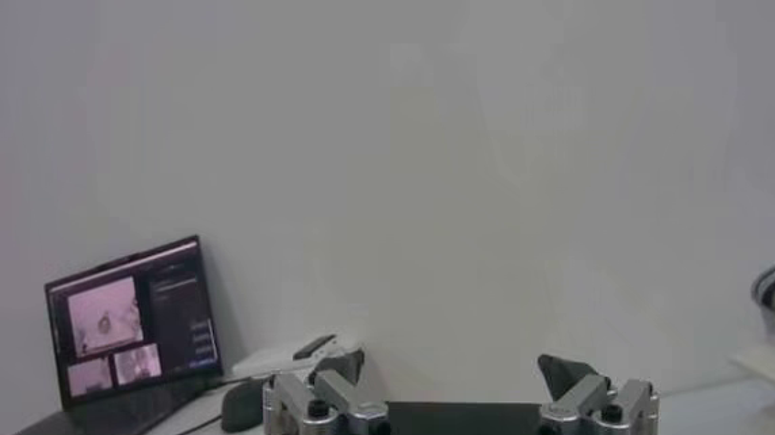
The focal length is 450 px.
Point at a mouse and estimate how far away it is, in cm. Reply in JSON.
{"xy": [241, 399], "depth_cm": 52.5}
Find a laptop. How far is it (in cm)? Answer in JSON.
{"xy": [133, 336], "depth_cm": 81.9}
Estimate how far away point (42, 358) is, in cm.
90.3
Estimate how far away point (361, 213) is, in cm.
74.6
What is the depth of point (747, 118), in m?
0.622
